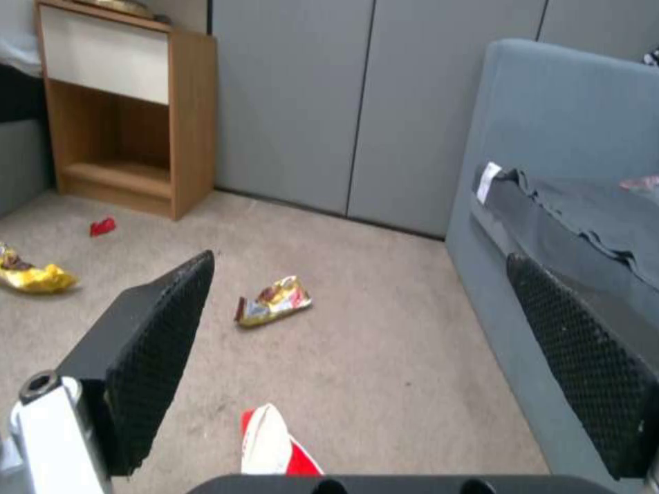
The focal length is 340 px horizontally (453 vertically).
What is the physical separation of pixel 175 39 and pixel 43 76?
407 mm

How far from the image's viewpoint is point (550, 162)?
42.17 inches

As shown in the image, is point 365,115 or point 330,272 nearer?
point 330,272

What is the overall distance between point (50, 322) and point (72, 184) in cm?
62.6

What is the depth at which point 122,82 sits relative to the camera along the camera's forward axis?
1.02 m

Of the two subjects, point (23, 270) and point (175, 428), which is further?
point (23, 270)

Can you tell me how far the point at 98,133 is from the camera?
1222 millimetres

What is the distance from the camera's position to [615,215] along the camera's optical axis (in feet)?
2.10

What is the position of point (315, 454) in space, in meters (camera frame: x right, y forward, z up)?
(-0.022, 0.544, -0.253)

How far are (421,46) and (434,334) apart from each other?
0.78 meters

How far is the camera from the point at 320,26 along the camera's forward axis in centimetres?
121.2

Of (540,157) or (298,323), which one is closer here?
(298,323)

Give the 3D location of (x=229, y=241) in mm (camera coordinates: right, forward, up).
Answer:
(-315, 1068, 13)

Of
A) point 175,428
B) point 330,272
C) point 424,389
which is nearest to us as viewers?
point 175,428

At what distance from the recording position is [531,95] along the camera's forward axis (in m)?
1.04

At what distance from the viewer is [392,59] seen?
4.006 ft

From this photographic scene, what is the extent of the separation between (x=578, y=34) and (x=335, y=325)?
3.671 feet

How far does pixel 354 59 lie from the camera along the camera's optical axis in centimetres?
123.5

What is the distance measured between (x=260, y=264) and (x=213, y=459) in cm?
52.8

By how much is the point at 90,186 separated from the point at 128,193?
0.440 feet

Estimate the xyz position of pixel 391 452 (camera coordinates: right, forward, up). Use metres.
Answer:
(0.106, 0.569, -0.263)

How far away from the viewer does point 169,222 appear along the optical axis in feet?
3.61

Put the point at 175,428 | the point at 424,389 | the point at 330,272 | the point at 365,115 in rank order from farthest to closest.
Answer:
the point at 365,115 → the point at 330,272 → the point at 424,389 → the point at 175,428
